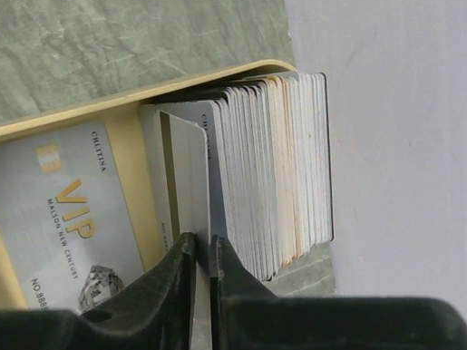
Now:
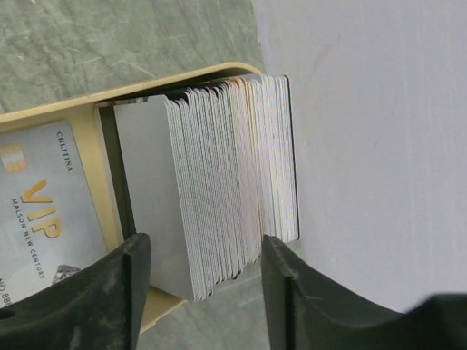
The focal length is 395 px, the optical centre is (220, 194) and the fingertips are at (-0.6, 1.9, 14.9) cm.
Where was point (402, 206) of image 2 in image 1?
[437, 206]
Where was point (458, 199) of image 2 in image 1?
out of view
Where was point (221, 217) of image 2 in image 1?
[259, 217]
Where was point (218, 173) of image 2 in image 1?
[256, 174]
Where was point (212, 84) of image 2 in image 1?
[250, 83]
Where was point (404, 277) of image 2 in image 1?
[437, 278]
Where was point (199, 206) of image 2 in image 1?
[240, 206]
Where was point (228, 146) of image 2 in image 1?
[266, 146]
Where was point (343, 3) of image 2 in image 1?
out of view
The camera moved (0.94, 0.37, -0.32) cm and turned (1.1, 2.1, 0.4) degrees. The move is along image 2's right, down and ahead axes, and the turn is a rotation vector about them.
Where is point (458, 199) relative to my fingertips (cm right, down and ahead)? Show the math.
Match in image 1: out of view, so can't triangulate
Depth ≈ 21.9 cm
Right of the camera = (x − centre x) × depth / focal length = (458 − 220) × 21.9 / 395 = 13.2 cm
Down from the camera = (y − centre y) × depth / focal length = (199 − 194) × 21.9 / 395 = 0.3 cm
Offset = (right, down, depth) − fingertips = (13.2, 0.3, 21.9) − (-0.6, 1.9, 14.9) = (13.8, -1.6, 7.0) cm
Would the fingertips close on that exact spot? no
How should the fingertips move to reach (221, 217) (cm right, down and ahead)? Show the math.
Match in image 1: (259, 217)
Lens distortion: small
With the camera's turn undone = (259, 217) rotated by (-1.1, -2.1, -0.4) degrees = (245, 224)
Shift in x = 245 − 221 = 24 px
Pixels from centre = 245 − 220 = 25 px
Depth = (focal length × move right − pixels from centre × move ahead) / shift = (395 × 0.94 − 25 × (-0.32)) / 24 = (371.3 − (-8)) / 24 = 379.3 / 24 = 15.8 cm
Right of the camera = (x − centre x) × depth / focal length = (221 − 220) × 15.8 / 395 = 0.0 cm
Down from the camera = (y − centre y) × depth / focal length = (217 − 194) × 15.8 / 395 = 0.9 cm
Offset = (right, down, depth) − fingertips = (0.0, 0.9, 15.8) − (-0.6, 1.9, 14.9) = (0.6, -1.0, 0.9) cm
Would the fingertips close on that exact spot? maybe
